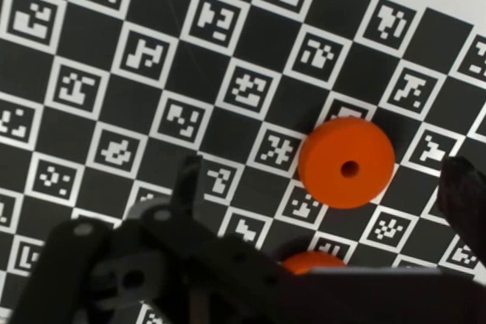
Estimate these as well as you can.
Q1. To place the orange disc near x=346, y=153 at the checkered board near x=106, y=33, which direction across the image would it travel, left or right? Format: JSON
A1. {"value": "left"}

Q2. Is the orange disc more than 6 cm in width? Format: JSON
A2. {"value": false}

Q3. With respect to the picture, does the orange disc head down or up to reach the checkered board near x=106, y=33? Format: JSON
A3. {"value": "up"}

